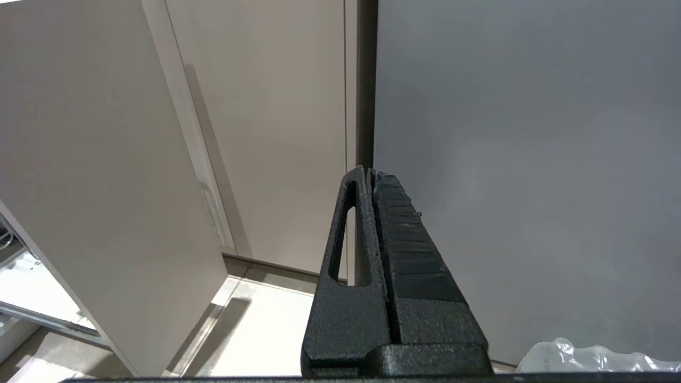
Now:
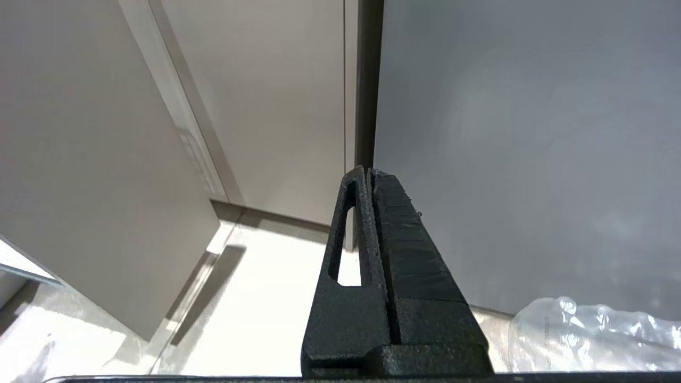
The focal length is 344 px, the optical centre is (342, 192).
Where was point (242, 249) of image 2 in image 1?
[247, 301]
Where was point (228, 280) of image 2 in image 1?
[232, 332]
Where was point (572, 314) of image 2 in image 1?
[570, 354]
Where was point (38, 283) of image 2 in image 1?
[46, 332]
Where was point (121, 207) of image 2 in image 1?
[144, 247]
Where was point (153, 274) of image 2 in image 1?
[164, 317]
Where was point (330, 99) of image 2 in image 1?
[333, 154]
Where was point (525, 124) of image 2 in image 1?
[497, 167]
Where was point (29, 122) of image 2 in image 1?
[87, 166]
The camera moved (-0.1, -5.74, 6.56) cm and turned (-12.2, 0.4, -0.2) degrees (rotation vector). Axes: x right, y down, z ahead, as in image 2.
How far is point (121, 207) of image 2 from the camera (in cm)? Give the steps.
Same point in image 1: (144, 247)
Lens distortion: small
With the camera's turn undone = (144, 247) rotated by (12.2, -0.4, 0.2) degrees = (143, 173)
Shift in y = 173 - 207 = -34 px
Pixels from centre = 173 - 192 = -19 px
Depth = (focal length * move down - pixels from centre * move ahead) / shift = (344 * (-5.74) - (-19) * 6.56) / (-34) = (-1974.56 - (-124.64)) / (-34) = -1849.92 / (-34) = 54.4 cm
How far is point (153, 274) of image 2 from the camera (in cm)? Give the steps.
Same point in image 1: (164, 317)
Lens distortion: small
With the camera's turn undone = (164, 317) rotated by (12.2, -0.4, 0.2) degrees = (170, 239)
Shift in y = 239 - 274 = -35 px
Pixels from centre = 239 - 192 = 47 px
Depth = (focal length * move down - pixels from centre * move ahead) / shift = (344 * (-5.74) - 47 * 6.56) / (-35) = (-1974.56 - 308.32) / (-35) = -2282.88 / (-35) = 65.2 cm
